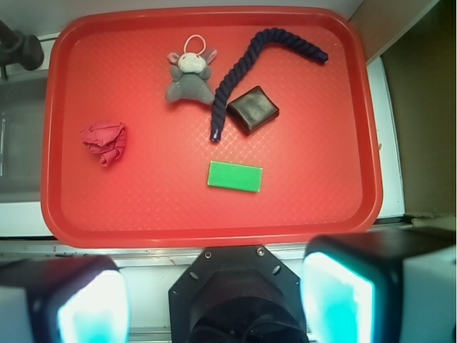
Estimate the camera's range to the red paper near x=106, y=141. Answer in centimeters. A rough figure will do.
About 28 cm

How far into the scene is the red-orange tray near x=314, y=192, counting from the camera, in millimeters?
About 318 mm

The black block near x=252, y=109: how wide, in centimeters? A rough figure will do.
About 5 cm

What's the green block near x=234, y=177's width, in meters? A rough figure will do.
About 0.03 m

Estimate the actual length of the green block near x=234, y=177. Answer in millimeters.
About 69 mm

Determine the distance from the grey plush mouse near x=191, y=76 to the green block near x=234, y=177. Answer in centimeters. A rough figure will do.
About 14 cm

